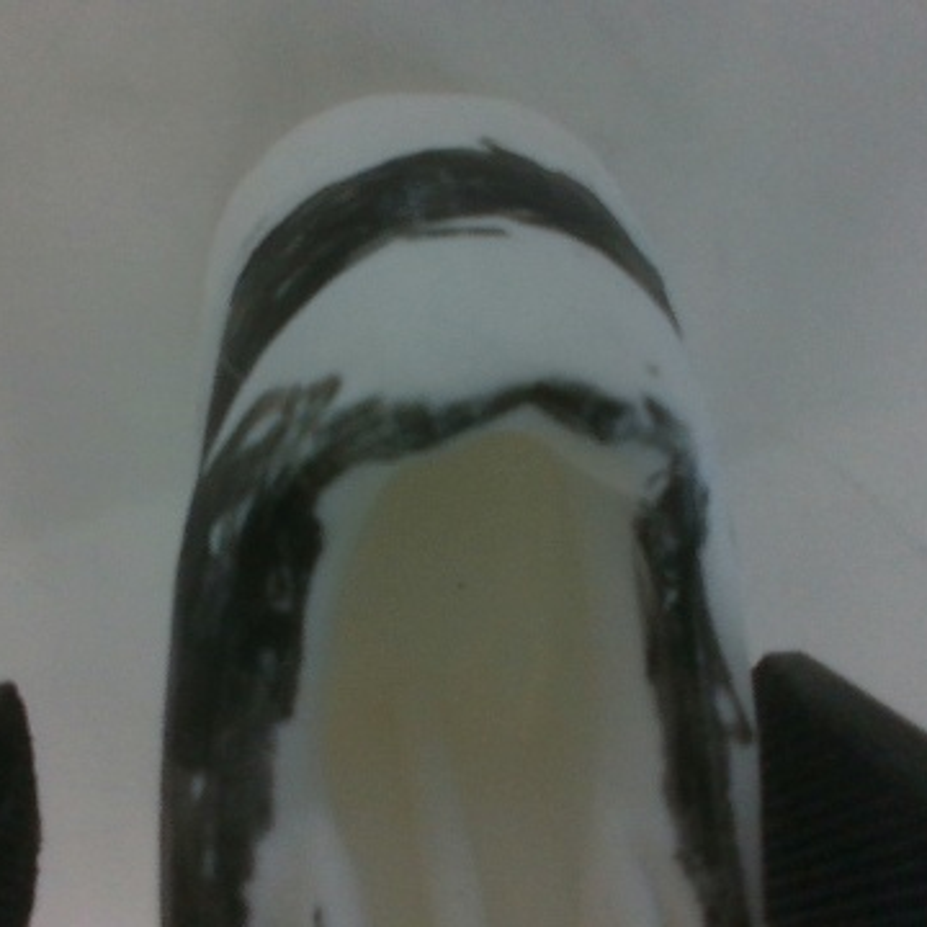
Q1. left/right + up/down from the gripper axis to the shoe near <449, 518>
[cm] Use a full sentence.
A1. In its own frame, the gripper should go toward the shoe near <449, 518> by 0.2 cm right and 3.5 cm up.

